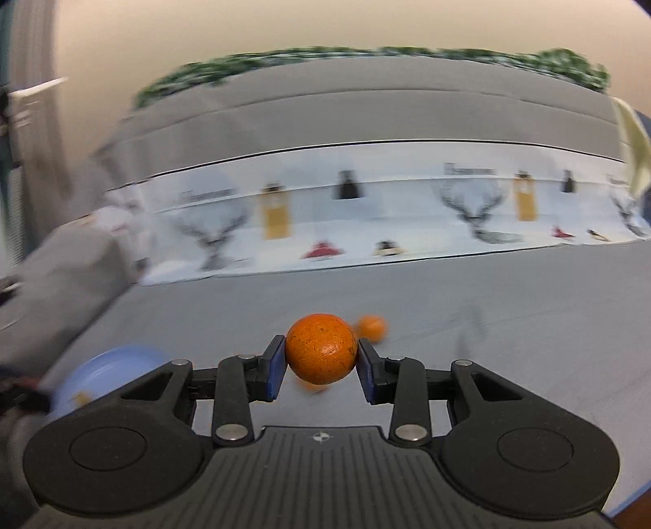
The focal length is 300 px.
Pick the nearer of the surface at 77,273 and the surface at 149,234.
The surface at 77,273
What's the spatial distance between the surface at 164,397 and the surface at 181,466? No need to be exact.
3 centimetres
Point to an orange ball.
320,349
